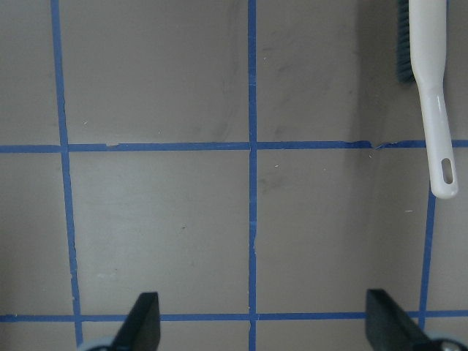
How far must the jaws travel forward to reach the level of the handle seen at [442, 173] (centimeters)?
20.6 cm.
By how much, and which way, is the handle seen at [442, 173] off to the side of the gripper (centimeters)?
Right: 21.0 cm.
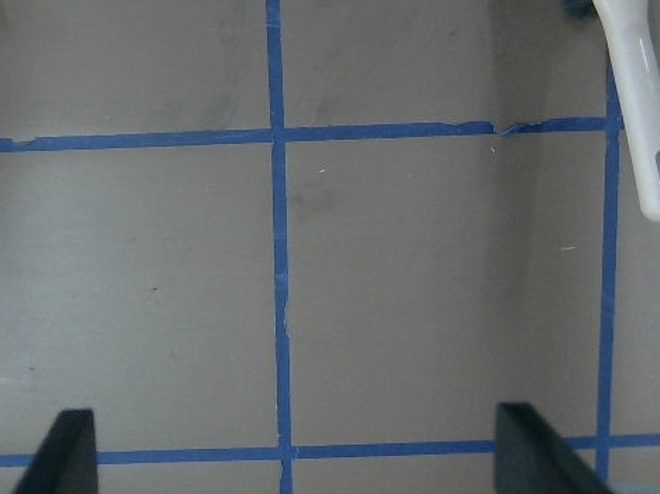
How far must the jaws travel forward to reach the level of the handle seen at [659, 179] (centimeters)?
22.9 cm.
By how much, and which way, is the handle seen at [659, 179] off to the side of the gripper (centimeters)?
Right: 23.3 cm.
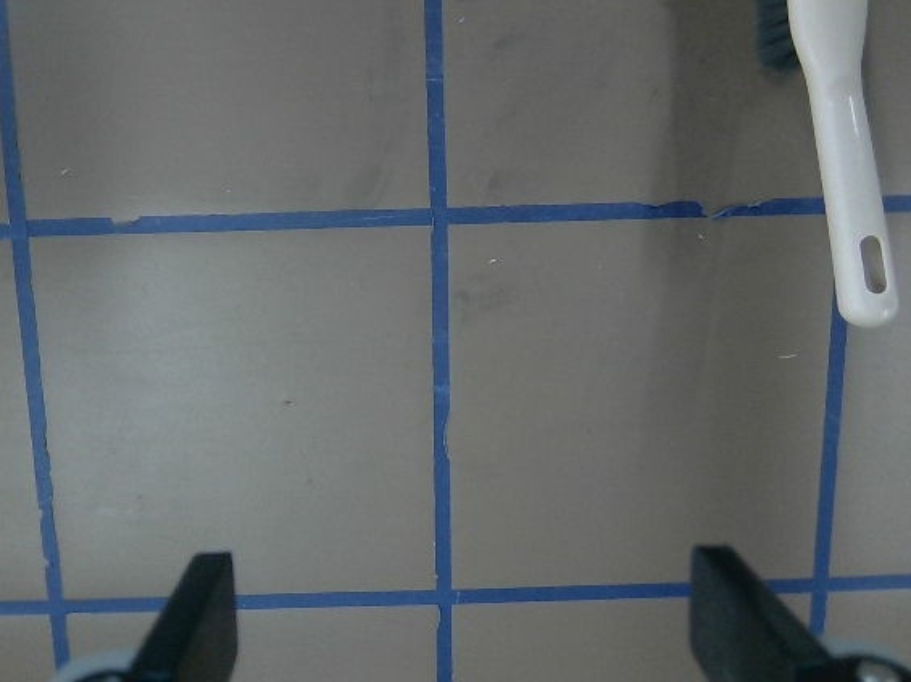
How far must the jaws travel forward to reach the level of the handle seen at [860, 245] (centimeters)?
20.6 cm.
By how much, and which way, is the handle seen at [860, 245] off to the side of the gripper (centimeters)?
Right: 20.8 cm.
